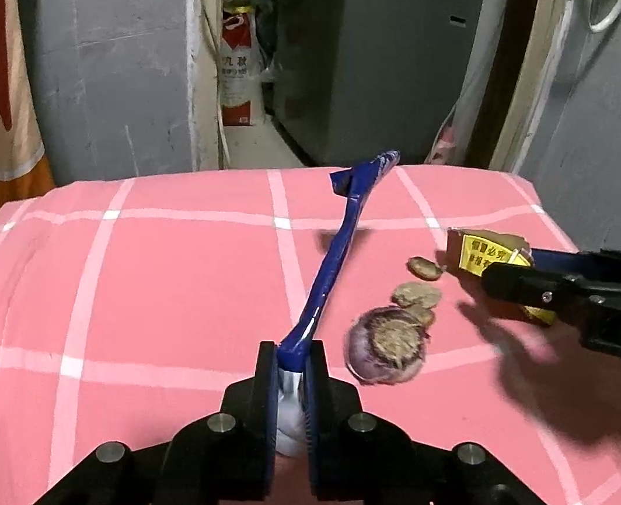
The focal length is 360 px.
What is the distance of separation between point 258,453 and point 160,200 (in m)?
0.185

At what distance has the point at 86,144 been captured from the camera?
457 mm

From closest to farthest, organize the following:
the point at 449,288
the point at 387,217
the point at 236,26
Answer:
1. the point at 449,288
2. the point at 387,217
3. the point at 236,26

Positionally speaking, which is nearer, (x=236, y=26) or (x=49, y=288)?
(x=49, y=288)

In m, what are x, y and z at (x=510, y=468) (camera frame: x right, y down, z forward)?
(0.091, 0.094, 0.120)

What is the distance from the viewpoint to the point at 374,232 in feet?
0.750

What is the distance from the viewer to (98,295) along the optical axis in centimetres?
15.0

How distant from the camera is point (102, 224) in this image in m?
0.185

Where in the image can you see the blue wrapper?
(332,263)

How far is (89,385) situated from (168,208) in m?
0.121

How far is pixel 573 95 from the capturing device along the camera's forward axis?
2.113 ft

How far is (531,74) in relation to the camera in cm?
64.0

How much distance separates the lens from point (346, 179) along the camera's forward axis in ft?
0.526

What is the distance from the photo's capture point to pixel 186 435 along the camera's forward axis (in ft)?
0.225

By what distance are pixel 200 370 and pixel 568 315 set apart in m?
0.160

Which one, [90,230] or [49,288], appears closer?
[49,288]

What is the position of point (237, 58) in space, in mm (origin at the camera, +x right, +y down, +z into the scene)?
(-274, -759, 1230)

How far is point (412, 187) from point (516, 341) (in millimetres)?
145
